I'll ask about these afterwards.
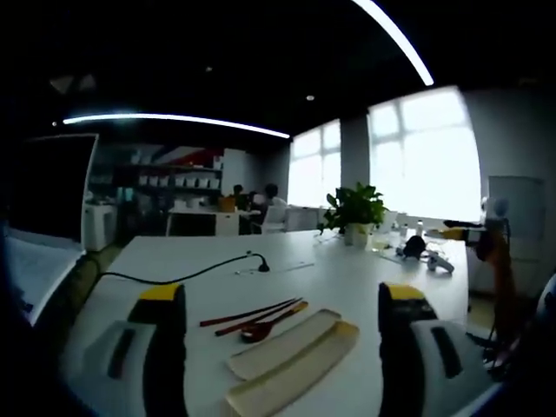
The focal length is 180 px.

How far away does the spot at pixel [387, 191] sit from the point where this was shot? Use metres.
About 2.44 metres.
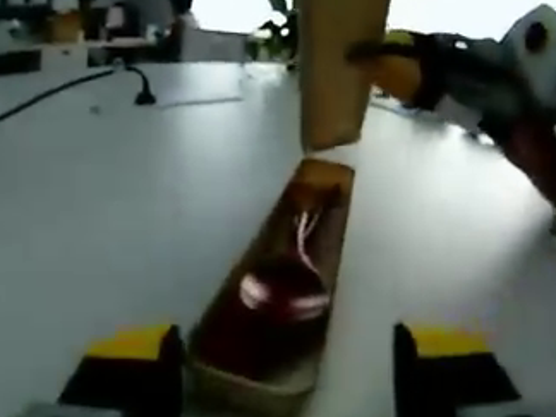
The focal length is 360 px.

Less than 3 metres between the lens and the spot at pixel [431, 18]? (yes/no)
Yes.
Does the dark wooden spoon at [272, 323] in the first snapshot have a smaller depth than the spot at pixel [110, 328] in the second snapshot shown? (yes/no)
No.
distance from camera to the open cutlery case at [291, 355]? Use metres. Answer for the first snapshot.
About 0.21 metres.
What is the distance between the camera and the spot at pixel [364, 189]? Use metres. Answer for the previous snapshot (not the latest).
About 0.99 metres.
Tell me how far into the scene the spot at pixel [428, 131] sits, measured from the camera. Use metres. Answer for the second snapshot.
About 0.65 metres.
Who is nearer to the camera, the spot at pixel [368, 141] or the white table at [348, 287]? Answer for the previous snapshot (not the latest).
The white table at [348, 287].
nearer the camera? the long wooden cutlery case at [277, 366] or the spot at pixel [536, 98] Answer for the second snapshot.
The long wooden cutlery case at [277, 366].
